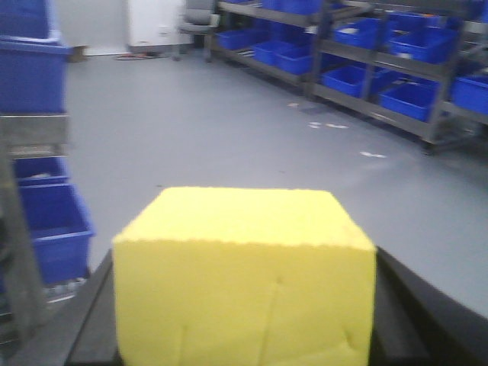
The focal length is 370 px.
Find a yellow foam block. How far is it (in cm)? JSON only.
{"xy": [244, 282], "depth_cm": 7.6}
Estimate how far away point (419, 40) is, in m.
2.680
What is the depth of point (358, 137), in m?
2.781
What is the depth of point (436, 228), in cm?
179.7
